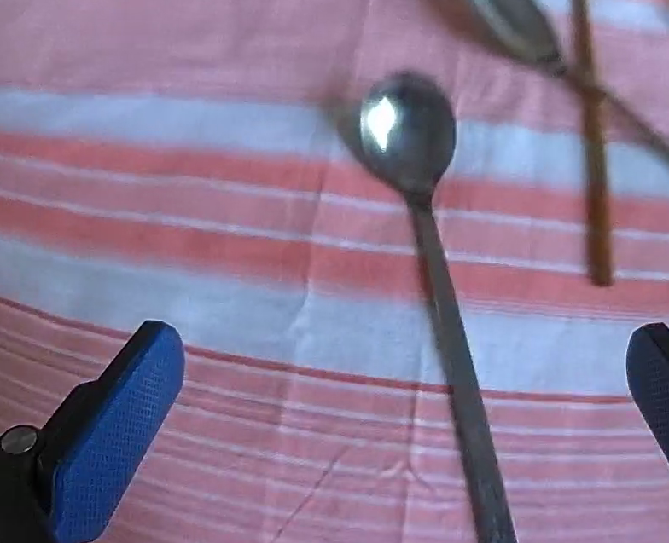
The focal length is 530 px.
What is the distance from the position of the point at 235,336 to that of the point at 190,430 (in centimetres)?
3.4

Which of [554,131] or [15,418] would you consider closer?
[15,418]

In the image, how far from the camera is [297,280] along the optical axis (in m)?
0.176

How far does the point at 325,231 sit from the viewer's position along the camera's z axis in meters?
0.183

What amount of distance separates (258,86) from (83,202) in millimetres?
90

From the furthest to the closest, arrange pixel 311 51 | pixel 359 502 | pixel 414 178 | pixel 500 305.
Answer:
1. pixel 311 51
2. pixel 414 178
3. pixel 500 305
4. pixel 359 502

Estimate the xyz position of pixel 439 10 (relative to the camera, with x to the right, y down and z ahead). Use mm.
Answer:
(50, -127, 232)

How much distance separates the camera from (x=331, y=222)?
185 millimetres

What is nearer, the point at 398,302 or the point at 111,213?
the point at 398,302

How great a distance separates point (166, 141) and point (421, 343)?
130mm

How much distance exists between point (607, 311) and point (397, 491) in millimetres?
91

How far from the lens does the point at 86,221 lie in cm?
19.2

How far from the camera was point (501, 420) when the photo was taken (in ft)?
0.494

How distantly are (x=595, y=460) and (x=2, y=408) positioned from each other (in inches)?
7.83

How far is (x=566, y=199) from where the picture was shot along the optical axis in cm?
18.2

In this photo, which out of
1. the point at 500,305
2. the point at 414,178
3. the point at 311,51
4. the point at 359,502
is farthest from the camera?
the point at 311,51

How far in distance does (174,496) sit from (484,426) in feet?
0.315

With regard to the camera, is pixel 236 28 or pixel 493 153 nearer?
pixel 493 153

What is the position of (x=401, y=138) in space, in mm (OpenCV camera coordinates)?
(24, -47, 182)

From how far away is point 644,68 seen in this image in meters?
0.208

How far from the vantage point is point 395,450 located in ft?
0.491

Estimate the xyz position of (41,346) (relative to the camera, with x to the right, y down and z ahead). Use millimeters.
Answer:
(-107, 31, 171)

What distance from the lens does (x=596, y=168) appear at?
186 millimetres
